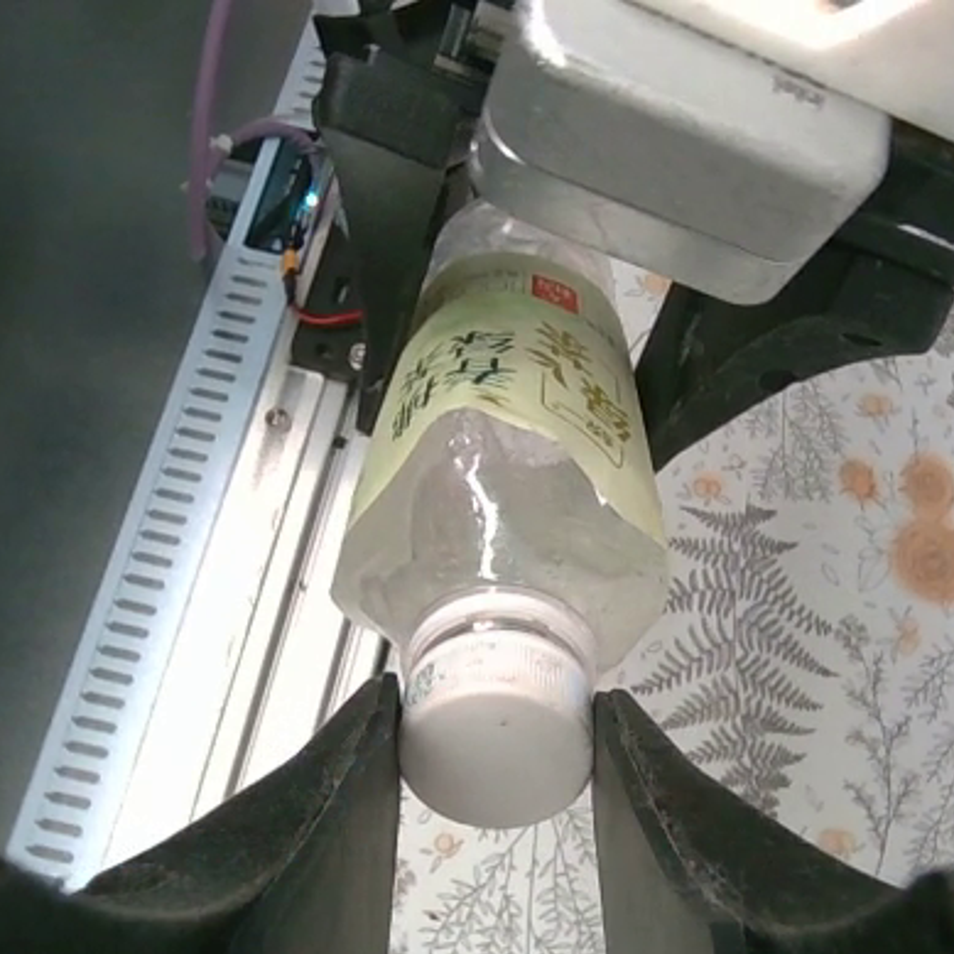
### If the picture were mirrored top-to-bottom, would the yellow-green tea bottle at (501, 405) then sit nearer the top edge than the white cap at (496, 700)?
(A) yes
(B) no
B

### With a gradient filter shading the upper part of the frame, which of the yellow-green tea bottle at (501, 405) or the white cap at (496, 700) receives heavier shading?
(A) the yellow-green tea bottle
(B) the white cap
A

